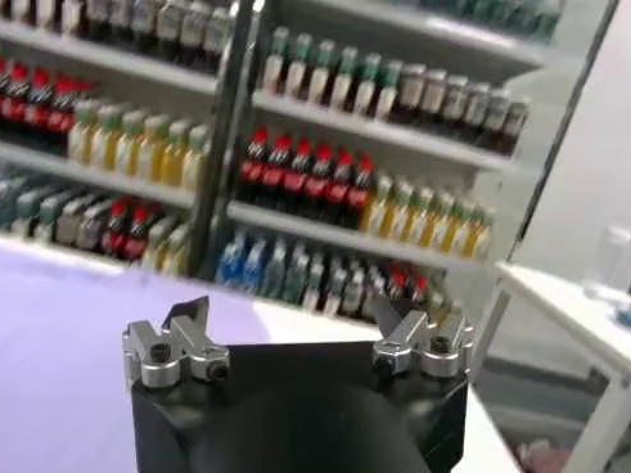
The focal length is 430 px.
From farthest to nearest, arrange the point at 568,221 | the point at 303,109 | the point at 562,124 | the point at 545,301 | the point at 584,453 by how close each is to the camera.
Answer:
the point at 568,221 → the point at 562,124 → the point at 303,109 → the point at 545,301 → the point at 584,453

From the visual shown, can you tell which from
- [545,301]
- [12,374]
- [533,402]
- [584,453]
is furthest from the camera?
[533,402]

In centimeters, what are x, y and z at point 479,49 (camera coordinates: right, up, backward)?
(46.9, 53.4, -123.4)

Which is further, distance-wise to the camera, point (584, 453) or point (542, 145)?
point (542, 145)

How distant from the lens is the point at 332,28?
4.707 ft

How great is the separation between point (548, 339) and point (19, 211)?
2126mm

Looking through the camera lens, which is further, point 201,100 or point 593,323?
point 201,100

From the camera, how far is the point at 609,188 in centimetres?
200.2

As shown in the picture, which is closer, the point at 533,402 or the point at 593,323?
the point at 593,323

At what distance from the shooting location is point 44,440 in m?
0.23

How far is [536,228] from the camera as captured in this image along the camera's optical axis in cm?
210.4

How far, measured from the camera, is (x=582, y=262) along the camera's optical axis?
2.18m

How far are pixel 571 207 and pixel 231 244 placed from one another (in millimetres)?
1699

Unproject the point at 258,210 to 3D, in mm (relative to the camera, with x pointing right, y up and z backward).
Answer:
(-153, 70, -1142)

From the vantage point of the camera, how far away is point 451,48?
126.5cm

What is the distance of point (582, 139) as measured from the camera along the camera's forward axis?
1.91 m

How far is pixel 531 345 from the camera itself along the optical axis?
1995 mm

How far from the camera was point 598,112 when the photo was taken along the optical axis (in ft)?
6.09

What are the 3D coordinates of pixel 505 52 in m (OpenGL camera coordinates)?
(0.532, 0.516, -1.211)

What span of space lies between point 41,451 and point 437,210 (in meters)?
1.17

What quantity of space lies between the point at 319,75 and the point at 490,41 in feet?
1.60

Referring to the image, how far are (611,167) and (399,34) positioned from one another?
1.32 metres

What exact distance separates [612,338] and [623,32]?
150.1 centimetres
